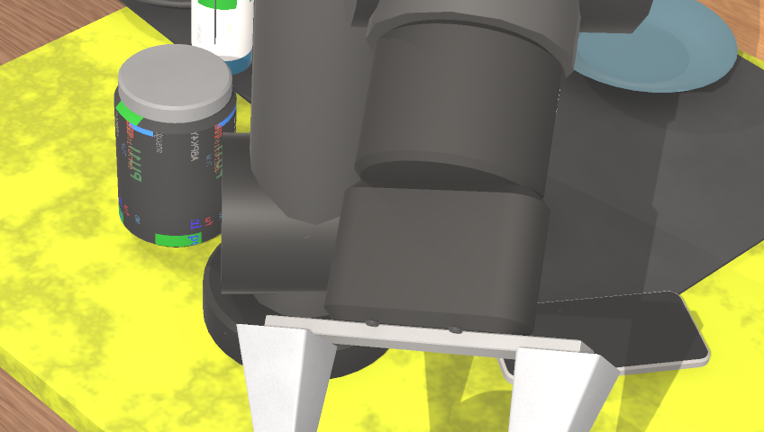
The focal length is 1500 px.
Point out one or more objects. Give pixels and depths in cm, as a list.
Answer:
- plate (661,50): 136.3 cm

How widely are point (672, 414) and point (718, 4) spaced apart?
2.615ft

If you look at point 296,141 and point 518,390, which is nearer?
point 518,390

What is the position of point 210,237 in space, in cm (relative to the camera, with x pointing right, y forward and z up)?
(-12.8, 111.9, -1.6)

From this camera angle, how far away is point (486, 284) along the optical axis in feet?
1.80

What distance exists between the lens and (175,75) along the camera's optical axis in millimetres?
1062

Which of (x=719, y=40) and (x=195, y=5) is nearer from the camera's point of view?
(x=195, y=5)

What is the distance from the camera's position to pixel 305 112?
2.943 ft

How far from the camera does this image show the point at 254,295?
1035 millimetres

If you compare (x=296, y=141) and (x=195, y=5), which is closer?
(x=296, y=141)

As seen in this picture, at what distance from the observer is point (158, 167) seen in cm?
106.3

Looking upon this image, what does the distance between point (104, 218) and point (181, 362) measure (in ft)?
0.54

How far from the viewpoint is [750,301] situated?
1.12 meters

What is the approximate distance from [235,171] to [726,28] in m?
0.59

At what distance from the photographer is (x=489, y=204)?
0.56 meters

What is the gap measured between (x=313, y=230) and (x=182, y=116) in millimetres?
143

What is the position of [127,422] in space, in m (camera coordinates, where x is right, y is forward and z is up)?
(-0.167, 0.985, -0.136)

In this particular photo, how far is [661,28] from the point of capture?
1392mm
